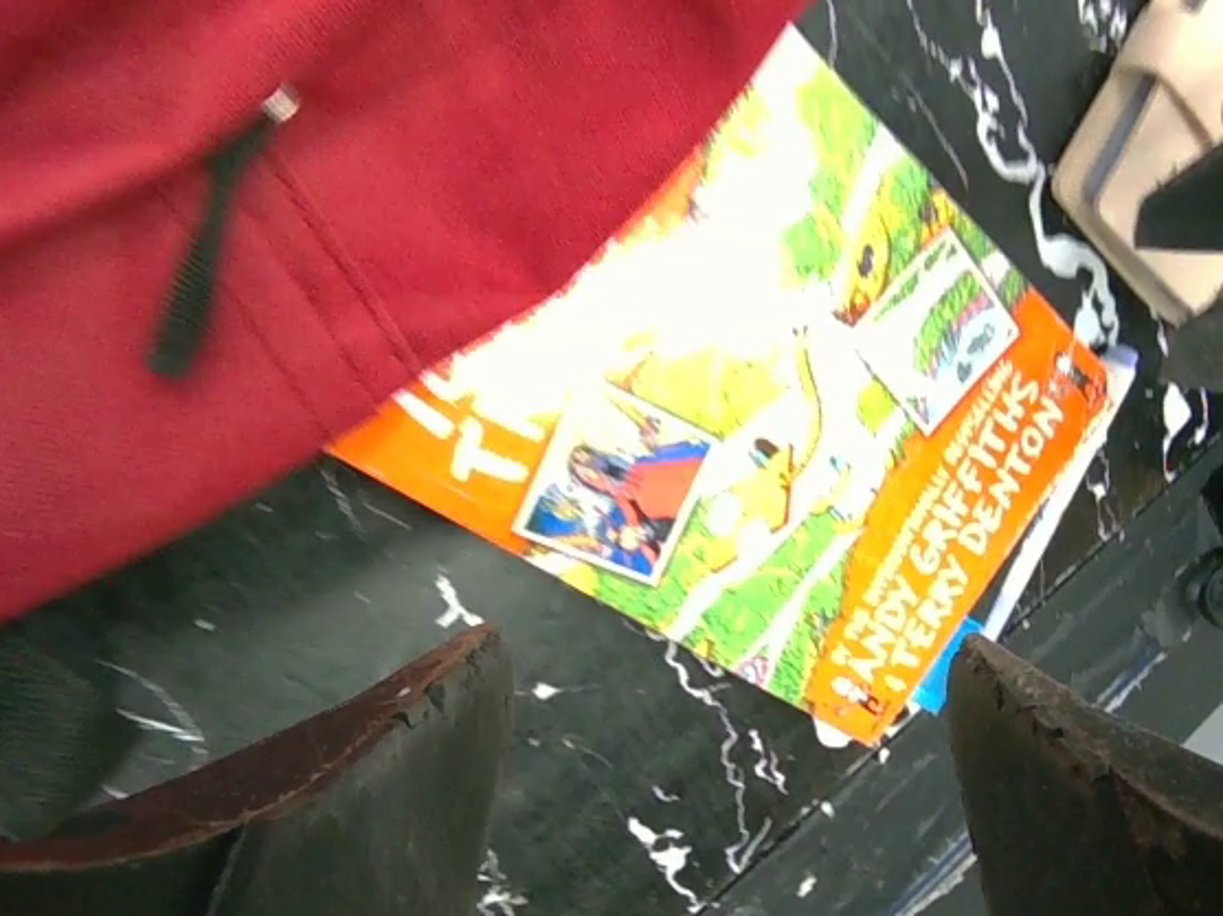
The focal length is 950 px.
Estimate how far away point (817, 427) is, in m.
0.24
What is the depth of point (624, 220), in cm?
18.1
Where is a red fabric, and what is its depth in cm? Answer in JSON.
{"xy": [501, 119], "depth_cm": 16.7}
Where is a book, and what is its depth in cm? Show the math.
Location: (760, 438)
Edges: (599, 599), (984, 235)
Size in pixels = √((984 - 599)² + (599 - 235)²) = 530 px
Actual size ≈ 13.3 cm
Distance from the camera = focal length · actual size / size in pixels = 950 · 13.3 / 530 = 23.8 cm
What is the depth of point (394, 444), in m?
0.19
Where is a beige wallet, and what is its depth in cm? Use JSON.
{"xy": [1219, 56], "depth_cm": 28.9}
